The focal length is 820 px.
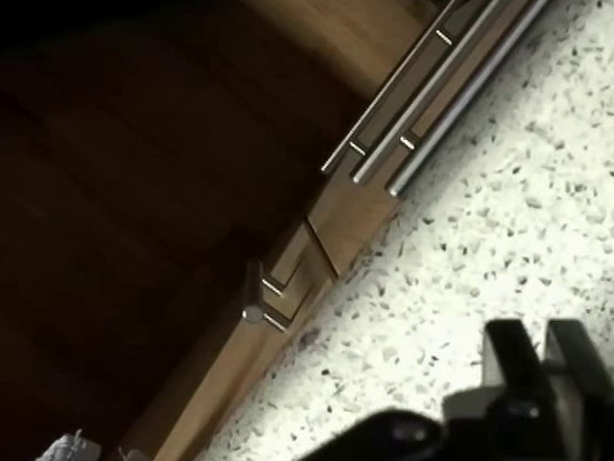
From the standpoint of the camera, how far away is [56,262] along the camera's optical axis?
44.12 inches

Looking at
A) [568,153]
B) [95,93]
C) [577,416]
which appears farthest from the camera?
[95,93]

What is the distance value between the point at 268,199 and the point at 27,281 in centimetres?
33.2

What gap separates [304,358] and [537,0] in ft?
0.469

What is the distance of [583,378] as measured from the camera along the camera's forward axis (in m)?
0.138

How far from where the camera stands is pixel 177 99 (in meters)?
1.110

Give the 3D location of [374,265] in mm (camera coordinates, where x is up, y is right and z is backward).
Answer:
(-12, 22, -265)

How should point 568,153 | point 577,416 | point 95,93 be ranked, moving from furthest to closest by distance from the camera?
point 95,93 > point 568,153 > point 577,416

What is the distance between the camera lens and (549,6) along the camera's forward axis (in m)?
0.271

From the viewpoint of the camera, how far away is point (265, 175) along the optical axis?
1.132 meters

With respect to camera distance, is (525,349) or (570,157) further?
(570,157)

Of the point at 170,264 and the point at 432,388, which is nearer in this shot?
the point at 432,388

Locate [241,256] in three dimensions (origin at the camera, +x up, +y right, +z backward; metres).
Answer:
(-0.037, -0.089, -1.142)

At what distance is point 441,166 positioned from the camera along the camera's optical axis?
0.267 meters

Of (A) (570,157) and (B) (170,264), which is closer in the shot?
(A) (570,157)

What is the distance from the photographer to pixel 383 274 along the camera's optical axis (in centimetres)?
26.4

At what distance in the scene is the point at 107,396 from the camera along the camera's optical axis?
3.721 ft

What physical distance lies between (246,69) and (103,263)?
31.9 centimetres

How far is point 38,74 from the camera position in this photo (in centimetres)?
109.3

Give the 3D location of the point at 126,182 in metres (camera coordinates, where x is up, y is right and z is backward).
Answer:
(0.060, -0.233, -1.118)

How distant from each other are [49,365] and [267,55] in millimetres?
503

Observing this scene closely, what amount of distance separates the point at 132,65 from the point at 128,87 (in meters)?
0.029

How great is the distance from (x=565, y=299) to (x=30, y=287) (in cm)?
96.5
